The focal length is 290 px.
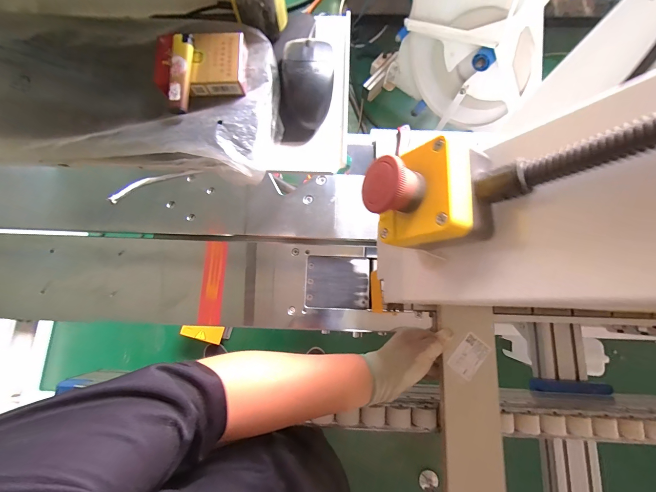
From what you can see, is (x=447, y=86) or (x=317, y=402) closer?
(x=317, y=402)

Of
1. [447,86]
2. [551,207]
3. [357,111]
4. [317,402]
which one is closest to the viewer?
[551,207]

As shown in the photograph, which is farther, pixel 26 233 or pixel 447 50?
pixel 447 50

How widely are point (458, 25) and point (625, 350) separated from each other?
1568 mm

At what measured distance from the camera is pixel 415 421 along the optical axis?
1.413ft

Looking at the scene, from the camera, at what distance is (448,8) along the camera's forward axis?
40.41 inches

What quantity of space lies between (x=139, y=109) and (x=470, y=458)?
610 mm

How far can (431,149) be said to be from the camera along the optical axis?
0.645 feet

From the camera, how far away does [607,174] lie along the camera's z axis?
5.98 inches

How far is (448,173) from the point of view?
0.18 m

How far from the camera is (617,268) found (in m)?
0.15

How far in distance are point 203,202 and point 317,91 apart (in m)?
0.26

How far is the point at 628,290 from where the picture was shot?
0.481ft

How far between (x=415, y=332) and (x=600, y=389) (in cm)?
40.2

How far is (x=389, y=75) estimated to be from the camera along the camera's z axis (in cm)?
143.1

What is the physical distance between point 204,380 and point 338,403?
0.530 feet

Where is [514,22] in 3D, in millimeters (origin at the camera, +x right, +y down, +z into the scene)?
(589, -705, 913)

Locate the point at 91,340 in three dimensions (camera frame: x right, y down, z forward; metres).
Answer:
(-1.072, 0.430, 1.312)

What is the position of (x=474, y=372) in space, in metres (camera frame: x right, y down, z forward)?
(0.211, 0.182, 0.418)

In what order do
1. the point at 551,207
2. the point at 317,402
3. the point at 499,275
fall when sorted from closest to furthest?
the point at 551,207, the point at 499,275, the point at 317,402

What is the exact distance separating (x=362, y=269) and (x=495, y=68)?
1.06 meters

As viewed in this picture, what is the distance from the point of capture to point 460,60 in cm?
112.8
